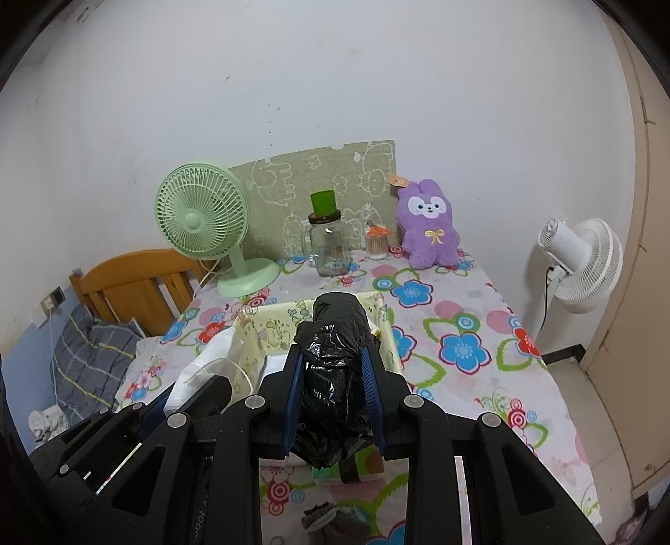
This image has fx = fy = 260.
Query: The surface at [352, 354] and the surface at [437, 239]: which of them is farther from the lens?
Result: the surface at [437, 239]
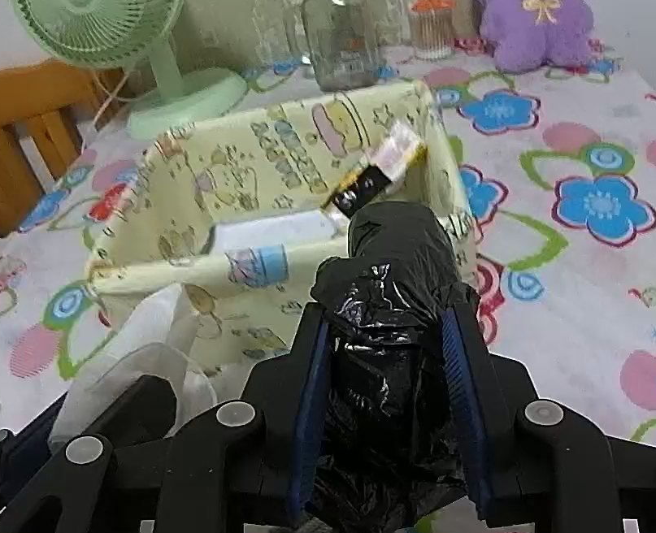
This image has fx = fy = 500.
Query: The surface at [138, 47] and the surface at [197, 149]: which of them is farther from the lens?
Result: the surface at [138, 47]
